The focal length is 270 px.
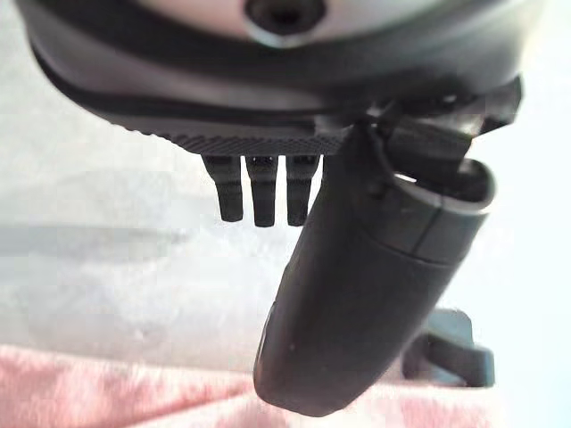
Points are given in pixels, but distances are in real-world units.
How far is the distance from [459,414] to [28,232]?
0.312 metres

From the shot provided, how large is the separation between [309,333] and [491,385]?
15.8cm

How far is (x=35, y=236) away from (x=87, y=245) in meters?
0.038

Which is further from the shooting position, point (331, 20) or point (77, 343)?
point (77, 343)

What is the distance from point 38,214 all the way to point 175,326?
13.3 cm

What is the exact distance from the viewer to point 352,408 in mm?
158

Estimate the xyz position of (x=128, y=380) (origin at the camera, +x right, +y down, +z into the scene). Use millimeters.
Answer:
(-95, 93, 161)

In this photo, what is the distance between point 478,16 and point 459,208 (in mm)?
27

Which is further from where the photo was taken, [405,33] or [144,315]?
[144,315]

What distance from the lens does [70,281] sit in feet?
0.636

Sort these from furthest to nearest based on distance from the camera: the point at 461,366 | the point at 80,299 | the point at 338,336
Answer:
the point at 80,299 > the point at 461,366 > the point at 338,336

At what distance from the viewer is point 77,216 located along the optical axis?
0.666 ft

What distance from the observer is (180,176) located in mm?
218

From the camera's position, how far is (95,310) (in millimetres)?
192

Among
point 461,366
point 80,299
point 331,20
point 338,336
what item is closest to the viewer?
point 331,20

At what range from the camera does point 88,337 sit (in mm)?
188

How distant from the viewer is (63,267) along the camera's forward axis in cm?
19.5

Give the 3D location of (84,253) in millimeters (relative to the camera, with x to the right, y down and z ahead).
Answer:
(-150, 22, 199)

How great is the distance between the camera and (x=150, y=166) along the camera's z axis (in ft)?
0.712

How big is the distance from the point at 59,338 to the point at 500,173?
1.268 feet

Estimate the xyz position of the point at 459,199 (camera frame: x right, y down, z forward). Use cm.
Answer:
(2.9, -0.4, 4.6)

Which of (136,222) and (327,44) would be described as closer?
(327,44)

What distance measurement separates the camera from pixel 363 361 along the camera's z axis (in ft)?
0.204
